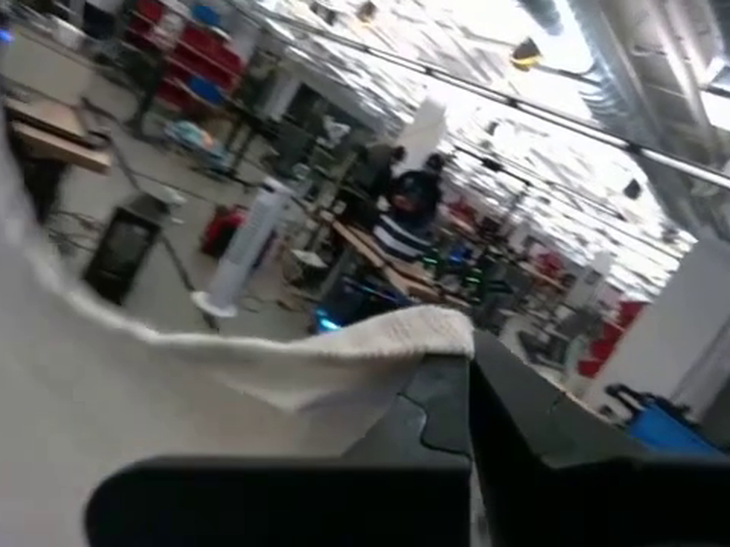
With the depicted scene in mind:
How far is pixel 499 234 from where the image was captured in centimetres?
471.8

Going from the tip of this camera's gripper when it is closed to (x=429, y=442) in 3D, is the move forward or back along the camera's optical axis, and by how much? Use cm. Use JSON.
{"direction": "back", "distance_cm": 4.8}

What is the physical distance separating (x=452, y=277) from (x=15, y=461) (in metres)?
3.68

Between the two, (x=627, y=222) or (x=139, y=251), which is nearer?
(x=139, y=251)

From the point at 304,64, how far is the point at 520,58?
2154 mm

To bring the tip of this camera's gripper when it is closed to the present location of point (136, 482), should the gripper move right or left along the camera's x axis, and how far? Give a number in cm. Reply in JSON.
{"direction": "left", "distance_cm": 3.7}

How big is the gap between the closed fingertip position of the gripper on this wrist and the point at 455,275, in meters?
3.73

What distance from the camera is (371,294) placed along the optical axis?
11.722 feet

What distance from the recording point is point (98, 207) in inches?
135.39

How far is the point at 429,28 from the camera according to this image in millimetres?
4684

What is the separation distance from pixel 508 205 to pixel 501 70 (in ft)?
4.09

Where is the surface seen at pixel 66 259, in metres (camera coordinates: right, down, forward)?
(-1.557, -0.076, 2.734)

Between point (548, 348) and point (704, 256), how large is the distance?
1.60m

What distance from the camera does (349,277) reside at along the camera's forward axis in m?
3.71

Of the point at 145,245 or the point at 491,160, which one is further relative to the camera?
the point at 491,160

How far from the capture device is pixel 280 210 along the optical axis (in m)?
3.11

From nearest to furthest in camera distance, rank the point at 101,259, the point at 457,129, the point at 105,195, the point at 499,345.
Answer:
the point at 499,345 → the point at 101,259 → the point at 105,195 → the point at 457,129

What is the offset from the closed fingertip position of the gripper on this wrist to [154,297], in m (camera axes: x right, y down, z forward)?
(-1.237, 0.118, 2.892)

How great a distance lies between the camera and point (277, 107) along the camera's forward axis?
4.97m

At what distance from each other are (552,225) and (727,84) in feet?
7.61

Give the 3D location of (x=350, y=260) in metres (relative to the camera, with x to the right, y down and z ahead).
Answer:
(-0.098, -0.100, 3.825)

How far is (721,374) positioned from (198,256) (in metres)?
3.94

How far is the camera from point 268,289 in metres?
3.91

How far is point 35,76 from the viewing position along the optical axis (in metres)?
2.42

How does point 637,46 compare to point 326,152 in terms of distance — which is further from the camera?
point 326,152

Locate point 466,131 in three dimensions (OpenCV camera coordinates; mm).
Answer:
(989, -1377, 4711)

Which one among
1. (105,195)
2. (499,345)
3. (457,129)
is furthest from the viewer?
(457,129)
